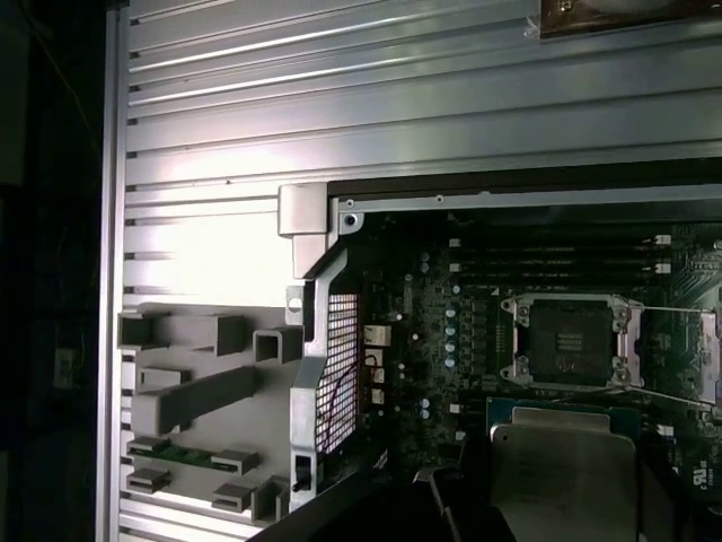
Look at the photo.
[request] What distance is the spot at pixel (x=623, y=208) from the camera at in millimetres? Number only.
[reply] 224
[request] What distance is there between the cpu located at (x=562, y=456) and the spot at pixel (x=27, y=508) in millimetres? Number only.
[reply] 2077
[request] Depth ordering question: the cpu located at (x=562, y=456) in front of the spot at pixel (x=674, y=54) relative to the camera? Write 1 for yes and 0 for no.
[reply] 1
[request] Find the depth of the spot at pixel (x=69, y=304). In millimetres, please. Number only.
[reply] 1588
